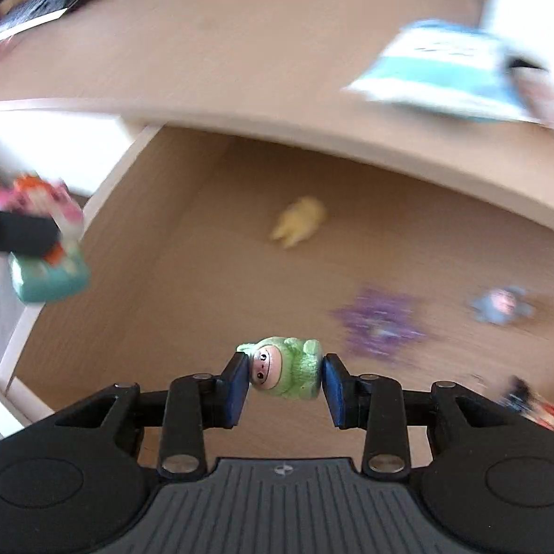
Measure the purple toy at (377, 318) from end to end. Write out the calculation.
True span ≈ 6.1 cm
Opposite edges: (364, 288), (395, 357)
Span in the image = √((395 − 364)² + (357 − 288)²) = 76 px
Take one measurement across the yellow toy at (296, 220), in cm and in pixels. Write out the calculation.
True span ≈ 3.2 cm
Opposite edges: (285, 209), (311, 235)
Span in the image = √((311 − 285)² + (235 − 209)²) = 37 px
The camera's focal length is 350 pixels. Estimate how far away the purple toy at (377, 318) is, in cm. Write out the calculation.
Depth = focal length × true span / span in the image = 350 × 6.1 / 76 = 28.1 cm
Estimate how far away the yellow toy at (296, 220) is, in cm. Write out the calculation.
Depth = focal length × true span / span in the image = 350 × 3.2 / 37 = 30.3 cm
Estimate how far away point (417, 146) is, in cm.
20.2
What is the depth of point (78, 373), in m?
0.247
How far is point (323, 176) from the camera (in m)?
0.325
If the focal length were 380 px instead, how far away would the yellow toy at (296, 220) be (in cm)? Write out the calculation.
Depth = focal length × true span / span in the image = 380 × 3.2 / 37 = 32.9 cm
